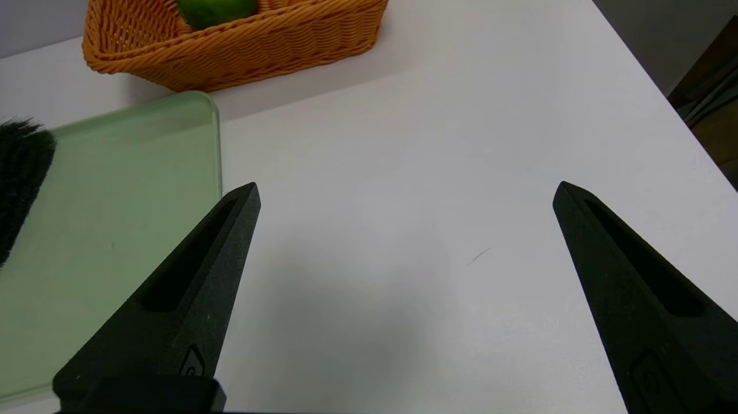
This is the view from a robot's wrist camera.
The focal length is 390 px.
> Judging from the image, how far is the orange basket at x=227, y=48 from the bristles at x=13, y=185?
Close to 24.4 centimeters.
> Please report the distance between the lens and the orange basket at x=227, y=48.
34.9 centimeters, roughly.
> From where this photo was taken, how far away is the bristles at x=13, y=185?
36.6 centimeters, roughly.
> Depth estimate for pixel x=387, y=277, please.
29.9 centimeters from the camera.
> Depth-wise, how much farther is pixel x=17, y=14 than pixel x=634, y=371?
Roughly 38.2 centimeters.
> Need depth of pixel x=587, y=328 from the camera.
Estimated at 26.2 centimeters.
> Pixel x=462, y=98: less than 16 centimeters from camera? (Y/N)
N
